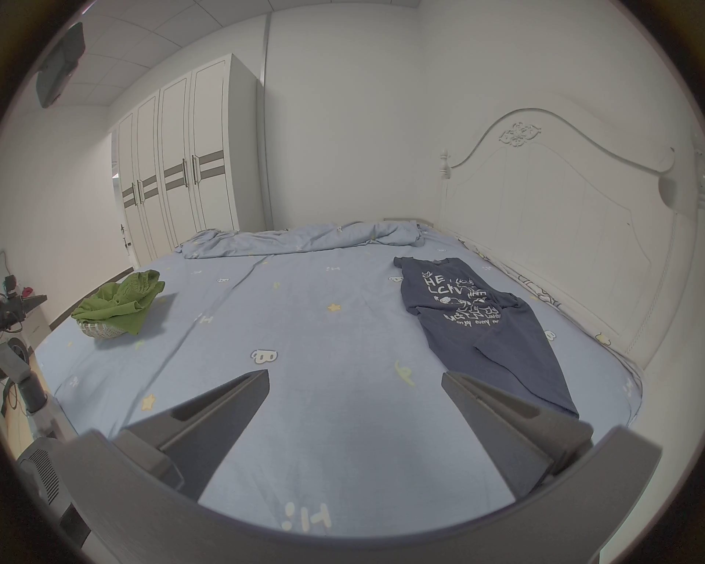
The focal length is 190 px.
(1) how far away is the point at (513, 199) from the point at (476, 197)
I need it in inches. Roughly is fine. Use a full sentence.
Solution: The point at (513, 199) lies at a distance from the point at (476, 197) of about 11in.
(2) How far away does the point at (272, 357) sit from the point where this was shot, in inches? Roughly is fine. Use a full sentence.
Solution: Along the camera's viewing axis, the point at (272, 357) is 12in out.
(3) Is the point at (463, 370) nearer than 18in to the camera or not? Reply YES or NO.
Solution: YES
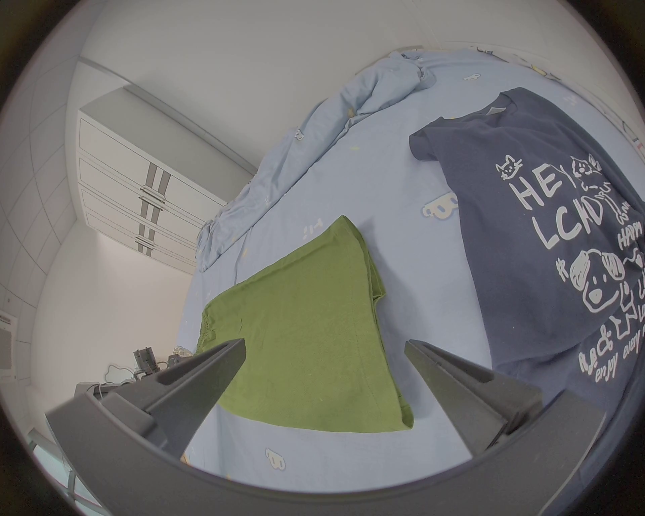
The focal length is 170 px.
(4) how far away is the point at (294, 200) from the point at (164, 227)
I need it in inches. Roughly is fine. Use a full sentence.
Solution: The point at (294, 200) lies at a distance from the point at (164, 227) of about 64in.
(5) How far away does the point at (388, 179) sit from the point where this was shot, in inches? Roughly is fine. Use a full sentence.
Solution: Along the camera's viewing axis, the point at (388, 179) is 10in out.
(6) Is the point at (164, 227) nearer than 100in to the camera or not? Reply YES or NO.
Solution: YES
